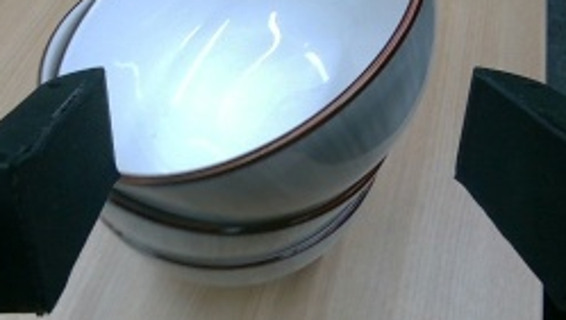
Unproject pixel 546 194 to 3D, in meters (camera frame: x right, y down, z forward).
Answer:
(0.044, 0.005, 0.085)

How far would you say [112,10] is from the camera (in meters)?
0.184

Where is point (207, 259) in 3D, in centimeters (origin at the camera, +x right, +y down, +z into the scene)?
(-2.3, 3.0, 15.2)

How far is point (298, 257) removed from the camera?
168 mm

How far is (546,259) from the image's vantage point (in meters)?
0.086

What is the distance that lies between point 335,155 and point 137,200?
2.10 inches

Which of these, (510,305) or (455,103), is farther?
(455,103)

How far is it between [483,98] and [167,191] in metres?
0.078

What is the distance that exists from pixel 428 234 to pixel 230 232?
0.119 meters

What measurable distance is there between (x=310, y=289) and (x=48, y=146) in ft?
0.516

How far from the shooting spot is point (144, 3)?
0.186 meters

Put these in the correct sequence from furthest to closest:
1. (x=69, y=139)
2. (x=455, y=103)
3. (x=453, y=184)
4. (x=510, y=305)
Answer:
1. (x=455, y=103)
2. (x=453, y=184)
3. (x=510, y=305)
4. (x=69, y=139)

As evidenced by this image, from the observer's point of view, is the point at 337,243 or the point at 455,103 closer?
the point at 337,243

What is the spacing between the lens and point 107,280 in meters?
0.220

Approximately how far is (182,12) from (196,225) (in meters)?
0.092

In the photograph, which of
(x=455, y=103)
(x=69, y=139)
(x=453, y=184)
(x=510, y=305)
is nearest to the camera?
(x=69, y=139)

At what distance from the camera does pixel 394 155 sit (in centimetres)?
24.7

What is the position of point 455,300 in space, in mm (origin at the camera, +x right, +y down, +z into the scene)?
(71, 58, 213)

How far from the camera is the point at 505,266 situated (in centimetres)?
22.0

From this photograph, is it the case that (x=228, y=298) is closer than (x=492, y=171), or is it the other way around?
(x=492, y=171)

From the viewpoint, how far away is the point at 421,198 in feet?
0.773

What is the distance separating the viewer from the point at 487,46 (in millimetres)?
280
